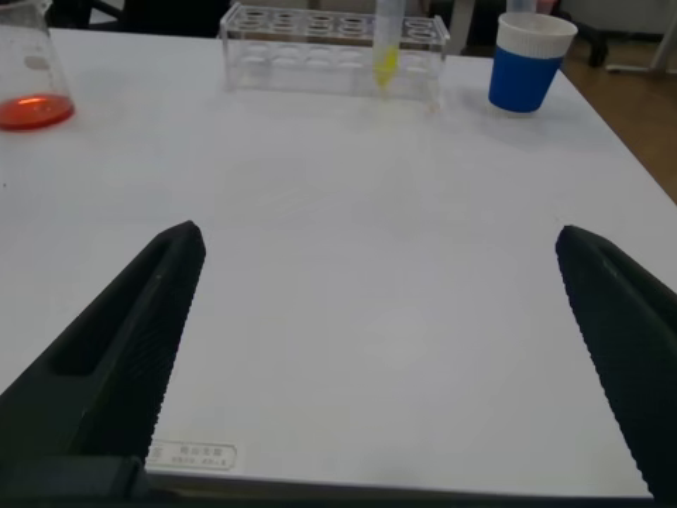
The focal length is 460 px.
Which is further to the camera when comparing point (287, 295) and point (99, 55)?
point (99, 55)

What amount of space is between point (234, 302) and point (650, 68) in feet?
10.58

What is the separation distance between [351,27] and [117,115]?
0.872ft

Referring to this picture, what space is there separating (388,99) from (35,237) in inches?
14.64

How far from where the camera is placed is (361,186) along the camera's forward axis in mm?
391

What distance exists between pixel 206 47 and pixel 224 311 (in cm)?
46.3

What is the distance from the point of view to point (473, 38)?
2949 mm

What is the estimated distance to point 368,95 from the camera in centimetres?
52.4

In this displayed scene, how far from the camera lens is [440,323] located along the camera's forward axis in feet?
0.94

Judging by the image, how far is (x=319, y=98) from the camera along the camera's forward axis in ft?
1.69

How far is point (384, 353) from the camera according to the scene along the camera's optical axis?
0.877 ft

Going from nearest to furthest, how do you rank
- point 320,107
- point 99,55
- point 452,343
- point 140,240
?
point 452,343
point 140,240
point 320,107
point 99,55

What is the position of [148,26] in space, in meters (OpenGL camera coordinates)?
(-0.455, 0.546, -1.104)

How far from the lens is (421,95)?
522 mm

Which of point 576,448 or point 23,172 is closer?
point 576,448

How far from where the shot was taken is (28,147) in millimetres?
413

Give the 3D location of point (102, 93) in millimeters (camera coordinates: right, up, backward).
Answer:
(-256, 174, -500)
